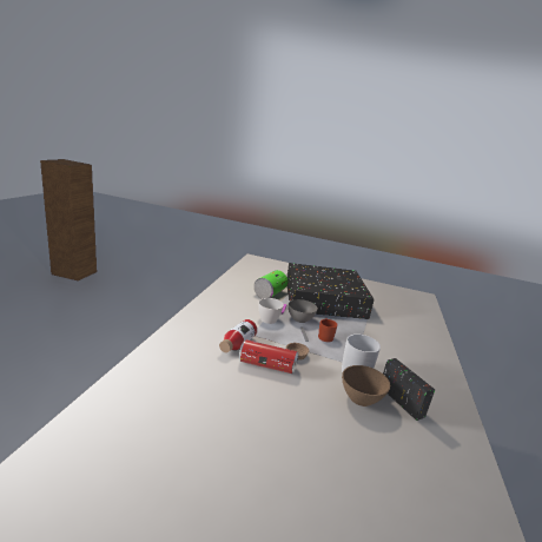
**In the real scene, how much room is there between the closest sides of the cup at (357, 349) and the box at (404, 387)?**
27 millimetres

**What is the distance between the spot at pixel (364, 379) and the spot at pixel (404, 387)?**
93 millimetres

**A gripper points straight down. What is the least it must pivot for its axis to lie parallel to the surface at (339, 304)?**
0 deg

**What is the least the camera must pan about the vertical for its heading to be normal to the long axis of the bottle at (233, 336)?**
62 deg

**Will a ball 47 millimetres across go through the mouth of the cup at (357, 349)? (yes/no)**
yes

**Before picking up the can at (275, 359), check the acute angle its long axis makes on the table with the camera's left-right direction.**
14 deg

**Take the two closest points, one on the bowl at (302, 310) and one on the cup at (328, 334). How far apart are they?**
46 millimetres

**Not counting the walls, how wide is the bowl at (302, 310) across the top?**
86 millimetres

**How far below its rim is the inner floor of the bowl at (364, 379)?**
48 millimetres

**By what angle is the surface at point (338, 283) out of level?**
0 deg

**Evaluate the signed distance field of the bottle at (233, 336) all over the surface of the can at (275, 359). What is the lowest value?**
10 millimetres

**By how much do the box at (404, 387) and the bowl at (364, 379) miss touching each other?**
18 millimetres

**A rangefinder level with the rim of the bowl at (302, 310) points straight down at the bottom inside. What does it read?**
42 millimetres

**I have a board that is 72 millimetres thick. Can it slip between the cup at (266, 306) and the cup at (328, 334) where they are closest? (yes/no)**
yes

